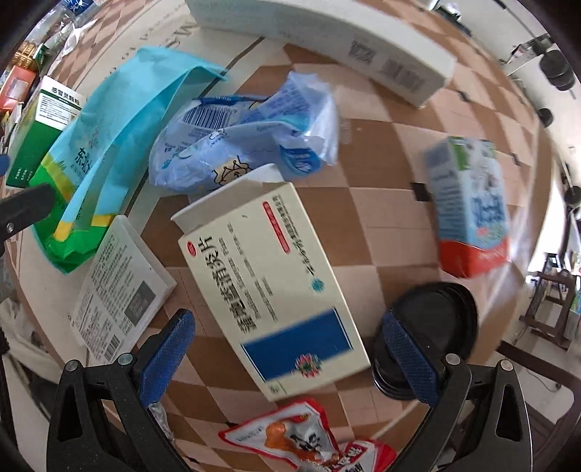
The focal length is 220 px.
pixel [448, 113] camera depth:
0.19 m
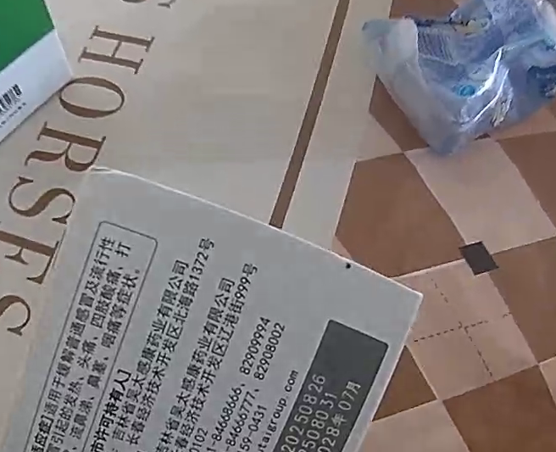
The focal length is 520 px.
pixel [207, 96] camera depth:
0.20 m
